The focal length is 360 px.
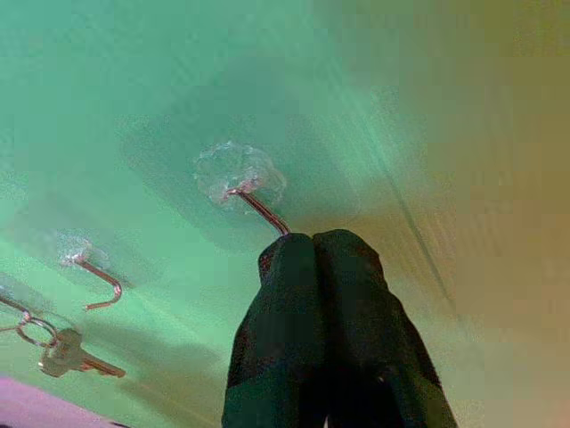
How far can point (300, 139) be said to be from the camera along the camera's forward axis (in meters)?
0.09

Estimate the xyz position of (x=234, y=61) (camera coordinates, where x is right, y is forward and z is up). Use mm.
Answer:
(-11, 79, 32)

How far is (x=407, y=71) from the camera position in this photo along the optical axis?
74 mm

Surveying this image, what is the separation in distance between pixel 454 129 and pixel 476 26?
22mm

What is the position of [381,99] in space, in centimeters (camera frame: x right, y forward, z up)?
(2.2, 7.9, 2.4)

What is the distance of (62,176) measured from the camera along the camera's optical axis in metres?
0.11

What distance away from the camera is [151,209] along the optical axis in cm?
11.8

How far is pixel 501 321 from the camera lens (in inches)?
5.19

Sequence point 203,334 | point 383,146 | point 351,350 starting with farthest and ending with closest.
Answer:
point 203,334 > point 383,146 > point 351,350

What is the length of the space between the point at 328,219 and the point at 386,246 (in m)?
0.02

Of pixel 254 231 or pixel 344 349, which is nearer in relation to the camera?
pixel 344 349

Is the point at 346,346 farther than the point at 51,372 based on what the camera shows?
No

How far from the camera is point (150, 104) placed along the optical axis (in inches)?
3.54

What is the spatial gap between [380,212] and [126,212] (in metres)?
0.08

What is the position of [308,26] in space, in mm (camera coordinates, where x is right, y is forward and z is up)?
(5, 71, 36)

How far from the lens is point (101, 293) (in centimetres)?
17.1

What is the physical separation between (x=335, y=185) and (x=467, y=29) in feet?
0.15

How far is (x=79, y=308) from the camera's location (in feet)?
0.62

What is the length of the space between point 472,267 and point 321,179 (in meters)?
0.06

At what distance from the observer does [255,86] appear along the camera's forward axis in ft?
0.27

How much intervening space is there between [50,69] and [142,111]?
23 millimetres

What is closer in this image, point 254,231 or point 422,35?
point 422,35

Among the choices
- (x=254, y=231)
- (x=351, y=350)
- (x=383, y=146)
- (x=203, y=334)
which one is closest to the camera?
(x=351, y=350)
